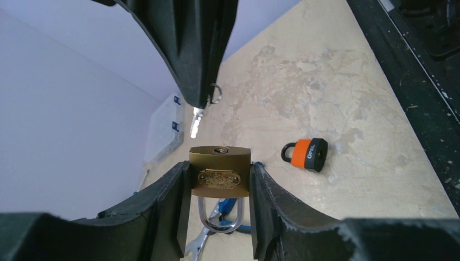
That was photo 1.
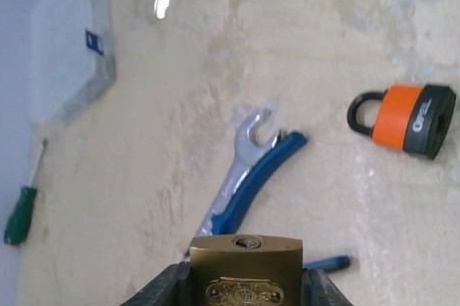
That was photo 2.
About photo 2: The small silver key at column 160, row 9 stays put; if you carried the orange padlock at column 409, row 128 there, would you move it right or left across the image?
left
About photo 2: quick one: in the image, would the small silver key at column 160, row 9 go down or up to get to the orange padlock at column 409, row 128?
down
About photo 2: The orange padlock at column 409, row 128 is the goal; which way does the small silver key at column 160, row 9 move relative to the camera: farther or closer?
closer
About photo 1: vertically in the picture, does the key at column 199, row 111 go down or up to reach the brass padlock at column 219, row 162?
down
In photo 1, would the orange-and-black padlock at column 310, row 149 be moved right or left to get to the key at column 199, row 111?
left
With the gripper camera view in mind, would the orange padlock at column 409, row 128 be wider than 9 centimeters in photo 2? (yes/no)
no
